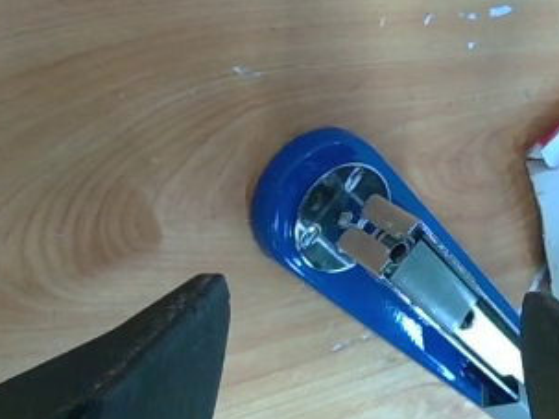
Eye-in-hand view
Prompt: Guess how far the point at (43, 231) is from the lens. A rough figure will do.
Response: Depth: 0.15 m.

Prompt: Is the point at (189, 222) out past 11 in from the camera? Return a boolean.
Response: False

